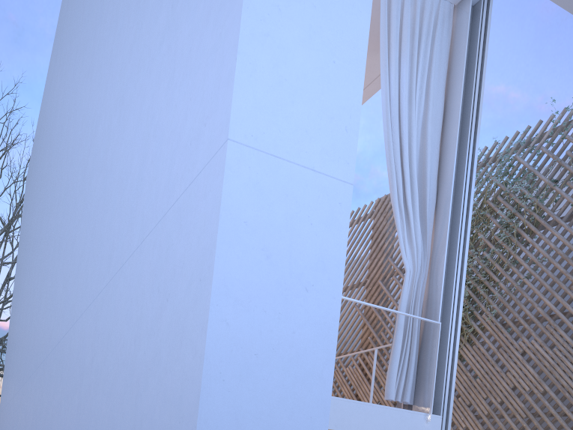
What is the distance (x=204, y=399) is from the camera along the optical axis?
752 millimetres

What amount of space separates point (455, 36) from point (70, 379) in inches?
123

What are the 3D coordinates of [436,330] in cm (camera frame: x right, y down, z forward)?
(82, 59, 339)

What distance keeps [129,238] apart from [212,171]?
1.74 ft

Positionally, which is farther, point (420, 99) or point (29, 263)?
point (29, 263)

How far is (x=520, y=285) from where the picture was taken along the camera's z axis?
534 centimetres

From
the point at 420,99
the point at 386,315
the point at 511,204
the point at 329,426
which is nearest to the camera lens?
the point at 329,426

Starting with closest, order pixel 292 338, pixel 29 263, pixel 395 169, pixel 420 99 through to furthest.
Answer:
pixel 292 338, pixel 395 169, pixel 420 99, pixel 29 263

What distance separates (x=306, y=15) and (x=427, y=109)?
3.02 metres

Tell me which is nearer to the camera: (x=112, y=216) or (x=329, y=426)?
(x=112, y=216)

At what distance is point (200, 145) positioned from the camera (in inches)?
39.4

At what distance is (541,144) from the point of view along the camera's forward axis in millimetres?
5750

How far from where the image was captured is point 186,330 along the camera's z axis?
0.87 metres

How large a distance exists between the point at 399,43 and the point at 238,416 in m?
3.46

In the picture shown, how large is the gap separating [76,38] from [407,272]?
6.74 feet

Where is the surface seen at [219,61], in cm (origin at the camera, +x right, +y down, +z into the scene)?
(-9, -20, 100)

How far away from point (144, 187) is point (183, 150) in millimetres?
263

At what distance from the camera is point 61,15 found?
17.5 feet

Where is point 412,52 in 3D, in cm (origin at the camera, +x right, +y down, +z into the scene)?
(69, -81, 397)

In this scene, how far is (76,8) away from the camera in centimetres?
391

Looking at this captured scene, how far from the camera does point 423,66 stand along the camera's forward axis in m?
4.00

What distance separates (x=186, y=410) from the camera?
0.78 m
